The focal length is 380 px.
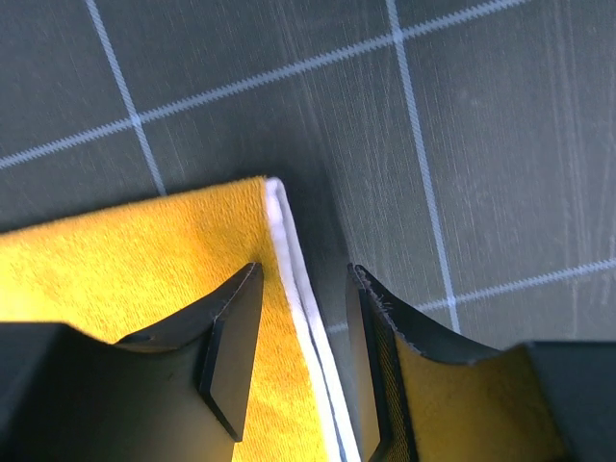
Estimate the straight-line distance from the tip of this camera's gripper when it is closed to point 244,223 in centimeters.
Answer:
3.1

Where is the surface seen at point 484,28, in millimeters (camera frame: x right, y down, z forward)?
(63, -73, 134)

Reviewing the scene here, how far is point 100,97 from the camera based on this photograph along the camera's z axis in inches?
5.75

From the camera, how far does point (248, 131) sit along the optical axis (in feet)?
0.483

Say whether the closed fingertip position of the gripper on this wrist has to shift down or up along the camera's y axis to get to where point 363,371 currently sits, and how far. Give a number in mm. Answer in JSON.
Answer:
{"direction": "down", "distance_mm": 23}

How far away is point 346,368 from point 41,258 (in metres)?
0.139

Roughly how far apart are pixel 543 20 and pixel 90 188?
185mm

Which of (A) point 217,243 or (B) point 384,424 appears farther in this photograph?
(A) point 217,243

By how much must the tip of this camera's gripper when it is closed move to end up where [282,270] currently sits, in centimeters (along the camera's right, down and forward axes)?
(-0.8, -0.2, 0.4)

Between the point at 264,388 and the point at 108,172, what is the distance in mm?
115

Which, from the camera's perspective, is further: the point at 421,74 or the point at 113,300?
the point at 113,300

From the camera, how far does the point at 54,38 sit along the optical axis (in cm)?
14.1

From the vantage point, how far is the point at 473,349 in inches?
2.83

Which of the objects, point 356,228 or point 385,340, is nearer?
point 385,340

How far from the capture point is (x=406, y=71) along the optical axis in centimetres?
13.9

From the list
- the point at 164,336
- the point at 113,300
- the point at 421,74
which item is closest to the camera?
the point at 164,336

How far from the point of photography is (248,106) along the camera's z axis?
14.5cm

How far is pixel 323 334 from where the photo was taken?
167 mm

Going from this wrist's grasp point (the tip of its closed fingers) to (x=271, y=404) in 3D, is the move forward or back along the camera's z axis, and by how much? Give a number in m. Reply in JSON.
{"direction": "forward", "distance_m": 0.021}

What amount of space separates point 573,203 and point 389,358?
0.396 feet

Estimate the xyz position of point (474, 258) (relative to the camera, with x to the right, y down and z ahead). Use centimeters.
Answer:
(6.9, 1.2, 15.7)

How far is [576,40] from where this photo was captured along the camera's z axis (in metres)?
0.134

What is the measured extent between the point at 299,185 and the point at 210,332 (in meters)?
0.083

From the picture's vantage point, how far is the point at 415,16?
134mm

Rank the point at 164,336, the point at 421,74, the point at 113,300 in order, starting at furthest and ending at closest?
the point at 113,300
the point at 421,74
the point at 164,336

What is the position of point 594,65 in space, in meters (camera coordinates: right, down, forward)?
(0.104, -0.060, 0.136)

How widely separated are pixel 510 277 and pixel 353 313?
0.240 ft
